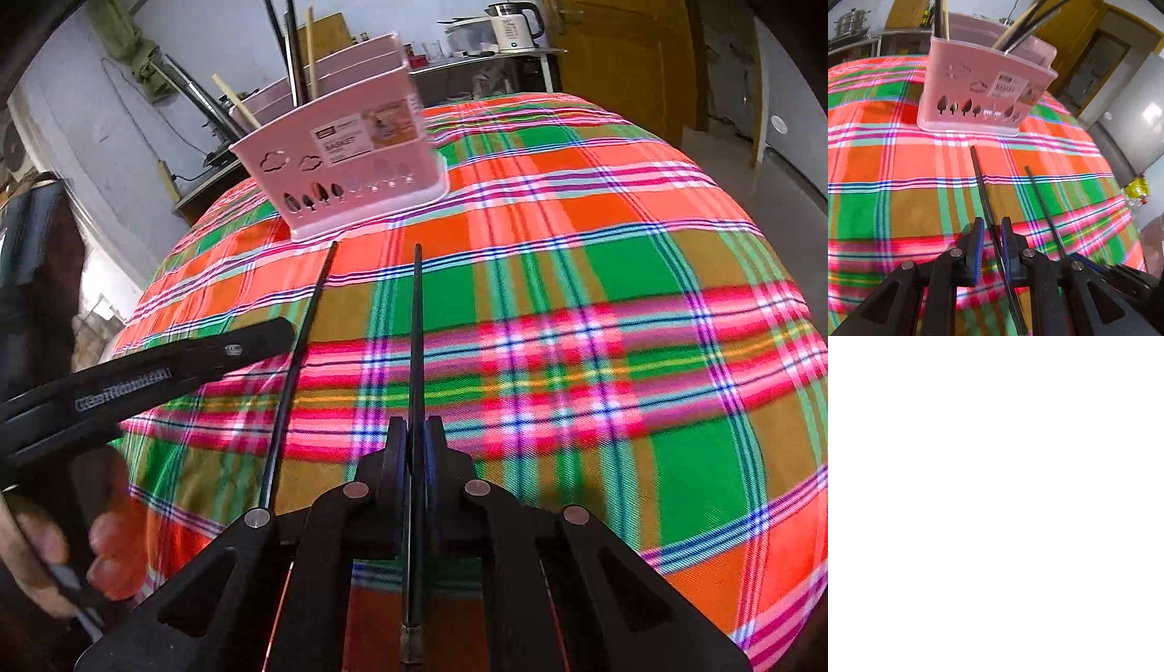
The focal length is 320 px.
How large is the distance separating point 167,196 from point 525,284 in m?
1.647

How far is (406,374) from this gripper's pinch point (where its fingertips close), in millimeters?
31

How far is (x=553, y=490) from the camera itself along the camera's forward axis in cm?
9.7

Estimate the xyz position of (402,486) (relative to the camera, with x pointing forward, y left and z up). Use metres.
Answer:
(0.081, 0.002, -0.038)

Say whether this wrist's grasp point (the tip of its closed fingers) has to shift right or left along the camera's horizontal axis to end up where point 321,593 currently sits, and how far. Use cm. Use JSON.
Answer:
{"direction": "left", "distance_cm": 1.8}

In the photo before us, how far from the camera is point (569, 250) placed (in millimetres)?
154

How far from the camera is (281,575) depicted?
0.188 ft

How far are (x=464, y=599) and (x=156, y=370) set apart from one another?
0.124 m

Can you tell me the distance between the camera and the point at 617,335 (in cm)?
11.9

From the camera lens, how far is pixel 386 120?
0.175 meters

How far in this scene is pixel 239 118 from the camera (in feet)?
0.618

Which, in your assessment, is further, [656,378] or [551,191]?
[551,191]

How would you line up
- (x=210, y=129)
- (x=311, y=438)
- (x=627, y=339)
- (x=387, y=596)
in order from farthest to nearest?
(x=210, y=129), (x=311, y=438), (x=627, y=339), (x=387, y=596)

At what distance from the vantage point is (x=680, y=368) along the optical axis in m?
0.100

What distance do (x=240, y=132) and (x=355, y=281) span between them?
0.562ft

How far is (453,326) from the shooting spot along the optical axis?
0.154 metres

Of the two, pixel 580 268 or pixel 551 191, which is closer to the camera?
pixel 580 268

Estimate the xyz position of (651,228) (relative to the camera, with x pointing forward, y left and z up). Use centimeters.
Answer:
(13.9, -14.2, 7.0)

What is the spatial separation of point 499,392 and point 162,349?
0.125m

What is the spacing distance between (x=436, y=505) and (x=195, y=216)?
173.1 cm

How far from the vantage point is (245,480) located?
14.1 centimetres

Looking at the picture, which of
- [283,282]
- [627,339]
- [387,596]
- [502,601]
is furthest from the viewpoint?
[283,282]

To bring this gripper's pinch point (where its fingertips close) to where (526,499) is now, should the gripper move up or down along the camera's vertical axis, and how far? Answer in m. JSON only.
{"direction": "down", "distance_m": 0.018}

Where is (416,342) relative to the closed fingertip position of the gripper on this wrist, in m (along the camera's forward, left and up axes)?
(0.019, -0.001, 0.038)

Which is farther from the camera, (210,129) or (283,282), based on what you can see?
(210,129)

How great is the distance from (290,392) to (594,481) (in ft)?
0.497

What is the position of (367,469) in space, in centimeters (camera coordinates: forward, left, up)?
(8.8, 1.3, -3.6)
